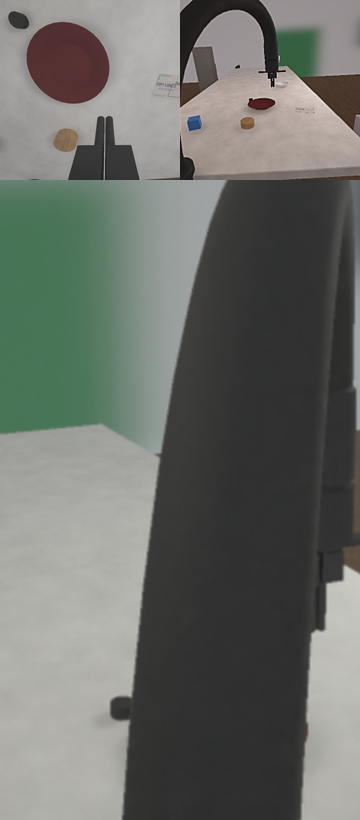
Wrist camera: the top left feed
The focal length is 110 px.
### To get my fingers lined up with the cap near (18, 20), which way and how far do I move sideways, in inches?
Left: 5.1in.

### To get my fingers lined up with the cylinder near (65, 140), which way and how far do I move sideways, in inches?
Left: 3.6in.

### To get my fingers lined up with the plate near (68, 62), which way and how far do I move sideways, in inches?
Left: 2.7in.

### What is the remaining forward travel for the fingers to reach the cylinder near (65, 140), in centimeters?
9.3cm.

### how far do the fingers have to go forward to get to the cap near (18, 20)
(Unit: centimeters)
9.5cm.

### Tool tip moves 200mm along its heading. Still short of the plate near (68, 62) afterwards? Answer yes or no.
No.

